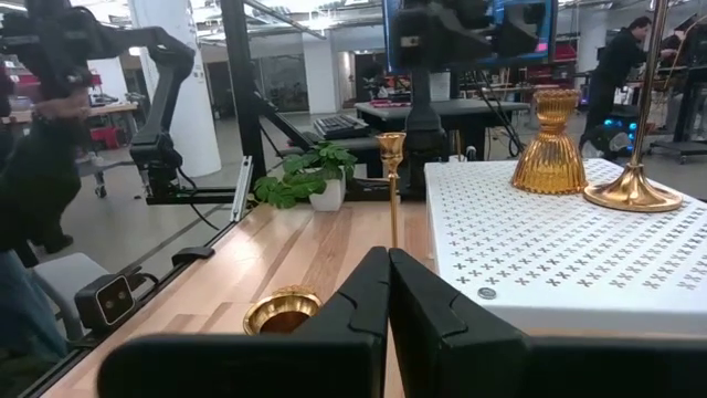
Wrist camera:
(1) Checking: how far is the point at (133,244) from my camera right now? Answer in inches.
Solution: 98.5 inches
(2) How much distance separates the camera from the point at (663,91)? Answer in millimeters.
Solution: 3560 millimeters
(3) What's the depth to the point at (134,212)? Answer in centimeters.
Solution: 312.0 centimeters
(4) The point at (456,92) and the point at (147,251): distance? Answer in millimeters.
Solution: 2206 millimeters
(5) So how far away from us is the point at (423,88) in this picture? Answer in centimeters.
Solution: 67.3 centimeters
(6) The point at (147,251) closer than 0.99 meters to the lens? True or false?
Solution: False
